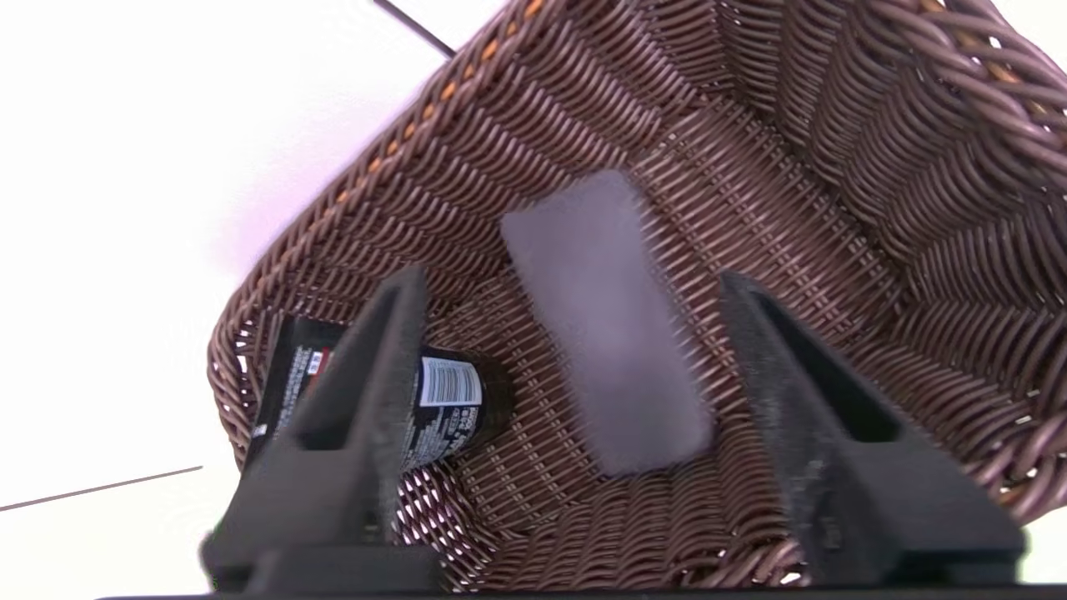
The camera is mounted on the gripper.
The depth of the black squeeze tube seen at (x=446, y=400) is 0.230 m.
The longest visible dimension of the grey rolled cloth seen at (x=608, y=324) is 0.137 m.
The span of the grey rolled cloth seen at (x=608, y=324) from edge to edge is 0.064 m.
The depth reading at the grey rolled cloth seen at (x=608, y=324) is 0.257 m.
